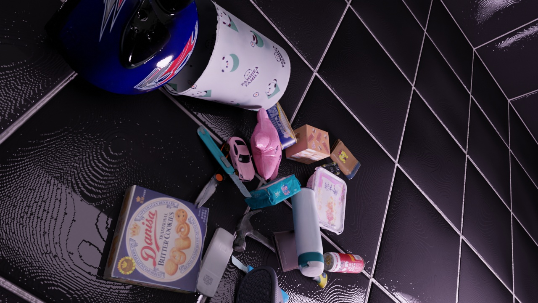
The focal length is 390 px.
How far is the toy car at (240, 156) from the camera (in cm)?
95.7
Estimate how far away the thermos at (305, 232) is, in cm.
97.9
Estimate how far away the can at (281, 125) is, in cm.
108.2
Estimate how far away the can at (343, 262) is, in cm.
111.1
